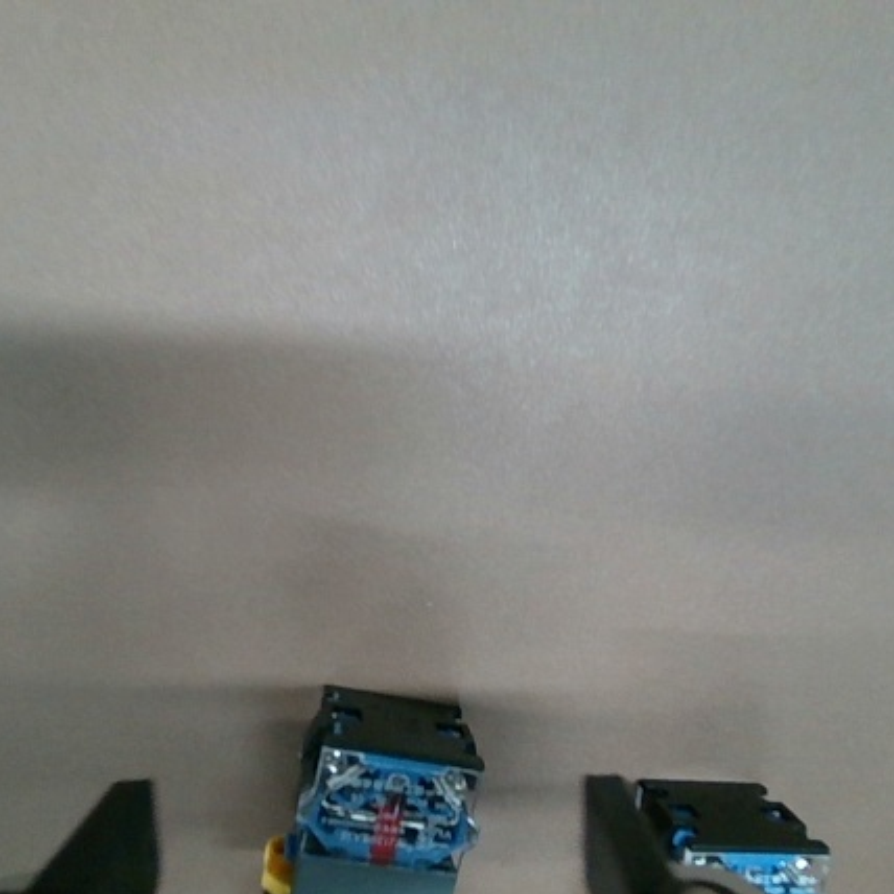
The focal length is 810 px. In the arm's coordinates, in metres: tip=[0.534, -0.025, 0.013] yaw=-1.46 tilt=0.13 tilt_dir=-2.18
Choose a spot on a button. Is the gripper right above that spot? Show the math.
Button: at (385, 805)
Where the gripper would land: (369, 798)
Offset right in the picture ≈ 0.002 m
Offset up in the picture ≈ 0.003 m
Picture right, in the arm's axes = (cos(yaw), sin(yaw)) = (cos(-1.46), sin(-1.46)) = (0.111, -0.994)
Picture up, in the arm's axes = (-sin(yaw), cos(yaw)) = (0.994, 0.111)
Move = offset right · picture right + offset up · picture up = 0.002 · (0.111, -0.994) + 0.003 · (0.994, 0.111) = (0.003, -0.002) m
Target = tip + move = (0.534, -0.025) + (0.003, -0.002) = (0.537, -0.027) m
Distance to move = √(0.003² + (-0.002)²) = 0.004 m
Lined up (within 0.02 m)? 0.004 < 0.02, so yes
